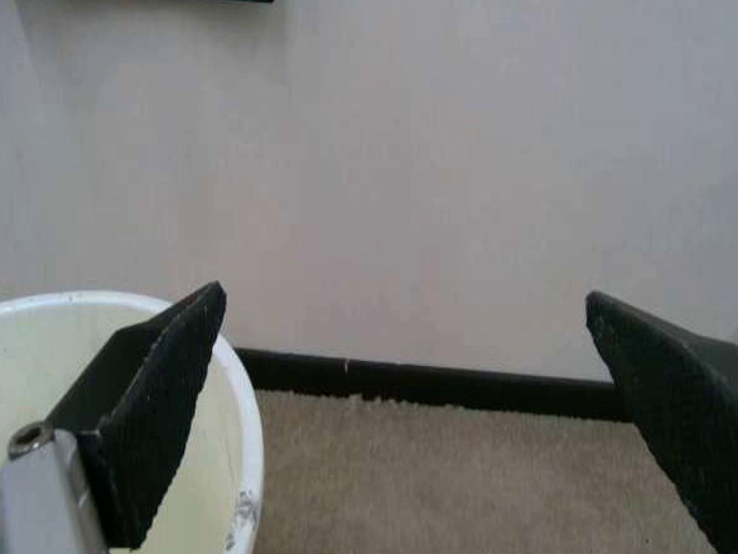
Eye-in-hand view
Q: From this vantage point, how far off is the spot at 203,490?
(1) 0.459 m
(2) 0.096 m
(3) 0.273 m
(4) 0.162 m
A: (3)
Q: From this vantage point, how far off is the spot at 559,490?
(1) 1.089 m
(2) 0.538 m
(3) 2.205 m
(4) 0.266 m
A: (2)
Q: From this vantage point, how far off is the spot at 391,83?
(1) 0.820 m
(2) 0.477 m
A: (2)
Q: From this vantage point, how far off is the spot at 138,494?
(1) 0.072 m
(2) 0.043 m
A: (1)
Q: From this vantage point, how far off is the spot at 525,385?
(1) 1.205 m
(2) 0.619 m
(3) 2.347 m
A: (2)
Q: From this vantage point, how far off is the spot at 263,390?
(1) 0.620 m
(2) 0.375 m
A: (1)
Q: Can you tell how far the spot at 294,279 is from the camera?
(1) 0.567 m
(2) 0.168 m
(3) 0.309 m
A: (1)
